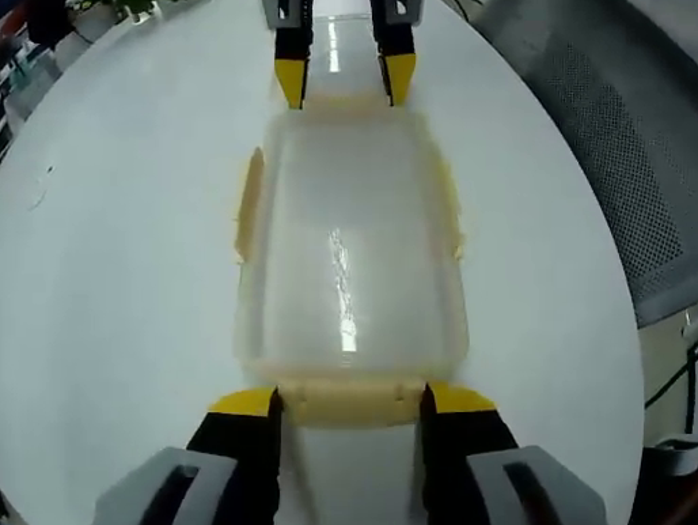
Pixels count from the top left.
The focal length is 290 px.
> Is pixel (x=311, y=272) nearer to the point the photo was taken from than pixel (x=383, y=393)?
No
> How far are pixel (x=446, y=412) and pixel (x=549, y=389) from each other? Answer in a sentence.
Measured point to point, pixel (x=446, y=412) and pixel (x=549, y=389) are 8.2 centimeters apart.
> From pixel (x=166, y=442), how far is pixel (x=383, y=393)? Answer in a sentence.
The straight-line distance between pixel (x=166, y=442) and pixel (x=383, y=393) is 12.6 centimeters.
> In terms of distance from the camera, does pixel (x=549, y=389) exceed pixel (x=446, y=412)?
Yes
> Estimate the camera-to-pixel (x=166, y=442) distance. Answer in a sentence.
In camera coordinates, pixel (x=166, y=442) has a depth of 11.3 centimeters.
